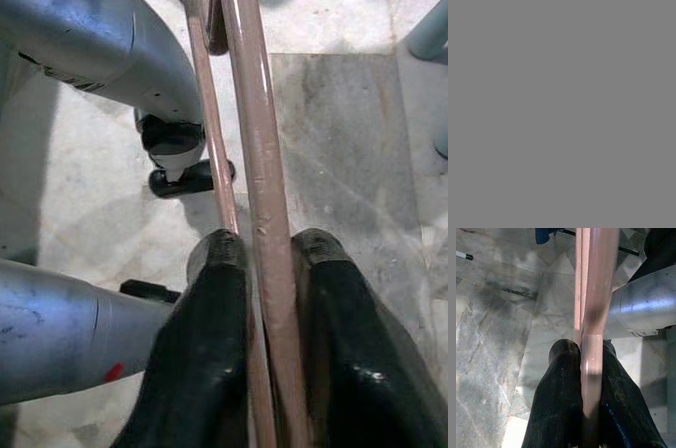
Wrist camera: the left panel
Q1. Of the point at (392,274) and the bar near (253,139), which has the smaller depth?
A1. The bar near (253,139).

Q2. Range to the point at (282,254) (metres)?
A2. 0.076 metres.

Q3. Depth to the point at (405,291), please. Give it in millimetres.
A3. 800 millimetres.

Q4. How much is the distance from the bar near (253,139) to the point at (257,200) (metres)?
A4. 0.012 metres.

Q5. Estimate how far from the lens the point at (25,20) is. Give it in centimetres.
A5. 24.6 centimetres.

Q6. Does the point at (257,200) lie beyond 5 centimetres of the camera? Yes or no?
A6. Yes.

